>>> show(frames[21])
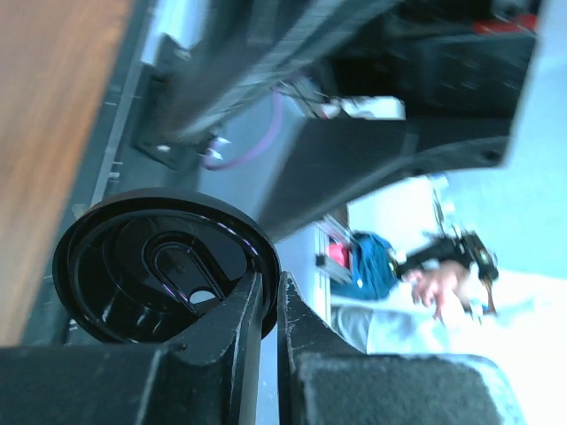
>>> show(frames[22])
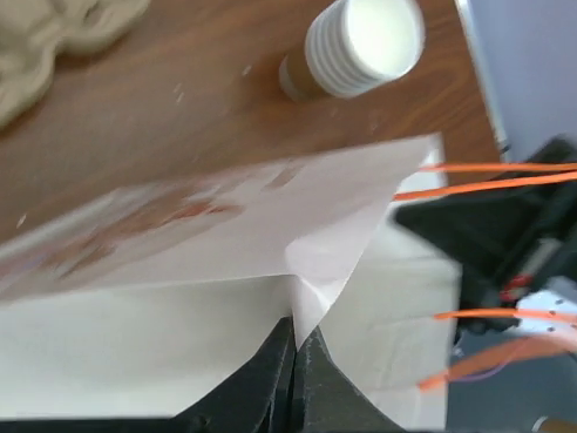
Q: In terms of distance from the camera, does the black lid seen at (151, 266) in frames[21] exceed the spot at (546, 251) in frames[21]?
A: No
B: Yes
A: A
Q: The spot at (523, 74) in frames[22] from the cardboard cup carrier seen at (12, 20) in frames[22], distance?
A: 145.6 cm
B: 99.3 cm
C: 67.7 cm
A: C
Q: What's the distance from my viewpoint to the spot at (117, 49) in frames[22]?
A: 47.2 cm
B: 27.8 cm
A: A
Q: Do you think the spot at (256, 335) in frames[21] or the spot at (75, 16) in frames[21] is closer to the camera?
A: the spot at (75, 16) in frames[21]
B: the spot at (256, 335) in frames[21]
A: B
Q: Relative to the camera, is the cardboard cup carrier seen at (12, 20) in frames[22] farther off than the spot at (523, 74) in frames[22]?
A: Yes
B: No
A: B
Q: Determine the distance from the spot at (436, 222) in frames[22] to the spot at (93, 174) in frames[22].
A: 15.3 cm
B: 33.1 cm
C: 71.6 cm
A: B
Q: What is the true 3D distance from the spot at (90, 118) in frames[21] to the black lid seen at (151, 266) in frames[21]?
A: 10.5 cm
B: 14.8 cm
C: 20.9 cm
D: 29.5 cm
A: D
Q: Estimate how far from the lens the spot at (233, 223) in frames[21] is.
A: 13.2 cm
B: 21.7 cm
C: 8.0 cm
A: A
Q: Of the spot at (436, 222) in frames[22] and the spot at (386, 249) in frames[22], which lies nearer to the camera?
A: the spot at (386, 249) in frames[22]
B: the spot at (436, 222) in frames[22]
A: B
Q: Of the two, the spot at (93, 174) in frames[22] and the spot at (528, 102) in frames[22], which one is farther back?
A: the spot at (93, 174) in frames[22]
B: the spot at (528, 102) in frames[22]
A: B
